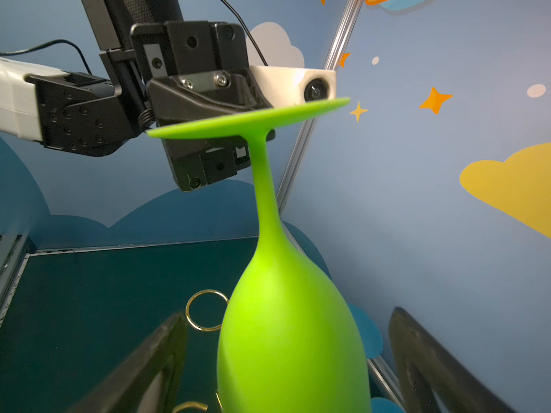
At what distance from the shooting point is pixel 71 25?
1.494ft

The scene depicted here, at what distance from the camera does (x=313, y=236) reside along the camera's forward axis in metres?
0.793

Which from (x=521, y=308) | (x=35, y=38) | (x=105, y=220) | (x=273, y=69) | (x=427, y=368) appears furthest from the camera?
(x=105, y=220)

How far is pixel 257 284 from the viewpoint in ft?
0.347

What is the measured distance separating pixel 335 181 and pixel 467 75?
382 millimetres

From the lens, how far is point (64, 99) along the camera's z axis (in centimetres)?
19.7

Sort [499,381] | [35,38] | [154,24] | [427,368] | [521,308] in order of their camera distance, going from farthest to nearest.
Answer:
[35,38] > [499,381] > [521,308] > [154,24] > [427,368]

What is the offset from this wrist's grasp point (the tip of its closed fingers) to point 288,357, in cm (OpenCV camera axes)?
(0.3, 1.2, 0.0)

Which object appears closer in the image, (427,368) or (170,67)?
(427,368)

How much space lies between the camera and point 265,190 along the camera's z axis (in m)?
0.098

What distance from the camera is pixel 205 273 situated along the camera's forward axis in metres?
0.710

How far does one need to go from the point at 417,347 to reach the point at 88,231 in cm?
84.7

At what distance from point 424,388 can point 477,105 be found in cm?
53.7

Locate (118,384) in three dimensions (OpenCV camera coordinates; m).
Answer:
(-0.041, 0.043, 0.066)

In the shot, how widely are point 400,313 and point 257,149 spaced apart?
8.1 centimetres

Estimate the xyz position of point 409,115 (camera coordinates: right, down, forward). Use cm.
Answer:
(31.8, -20.3, 52.9)

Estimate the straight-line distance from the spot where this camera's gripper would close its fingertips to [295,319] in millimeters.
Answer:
6

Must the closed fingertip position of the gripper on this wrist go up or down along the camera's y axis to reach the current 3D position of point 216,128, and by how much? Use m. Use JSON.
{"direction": "up", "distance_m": 0.068}

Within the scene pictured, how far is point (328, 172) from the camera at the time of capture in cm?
74.2

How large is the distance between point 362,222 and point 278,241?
585mm

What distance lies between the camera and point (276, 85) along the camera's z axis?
17.4 centimetres

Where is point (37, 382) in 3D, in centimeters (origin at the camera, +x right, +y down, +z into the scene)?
(-39.3, 27.1, 42.2)

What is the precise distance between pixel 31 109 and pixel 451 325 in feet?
2.270

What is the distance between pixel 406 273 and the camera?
1.780ft

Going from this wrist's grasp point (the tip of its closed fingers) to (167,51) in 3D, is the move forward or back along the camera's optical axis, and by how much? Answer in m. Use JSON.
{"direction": "forward", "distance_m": 0.043}

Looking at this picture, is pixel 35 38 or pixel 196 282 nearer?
pixel 35 38

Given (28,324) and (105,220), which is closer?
(28,324)
